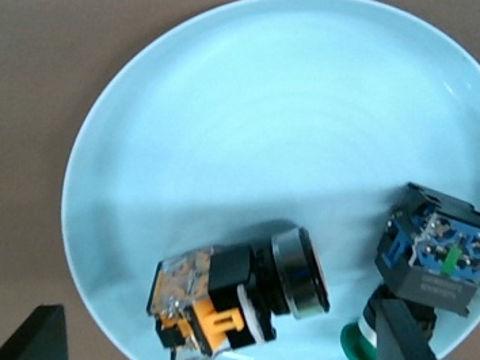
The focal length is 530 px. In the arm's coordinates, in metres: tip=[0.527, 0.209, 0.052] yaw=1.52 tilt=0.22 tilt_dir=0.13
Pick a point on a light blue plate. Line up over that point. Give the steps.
Light blue plate: at (282, 107)
Spot straight below the gripper: (227, 212)
Gap right in the picture ≈ 0.025 m
Gap up in the picture ≈ 0.046 m
Picture right, in the arm's axes = (cos(yaw), sin(yaw)) = (cos(1.52), sin(1.52)) = (0.051, 0.999)
Picture up, in the arm's axes = (-sin(yaw), cos(yaw)) = (-0.999, 0.051)
Move = gap right × picture right + gap up × picture up = 0.025 × (0.051, 0.999) + 0.046 × (-0.999, 0.051) = (-0.045, 0.027) m
Goal = tip + move = (0.527, 0.209) + (-0.045, 0.027) = (0.482, 0.236) m
Length of the move = √((-0.045)² + 0.027²) = 0.052 m
Lined up already (within 0.02 m)? 0.052 ≥ 0.02, so no
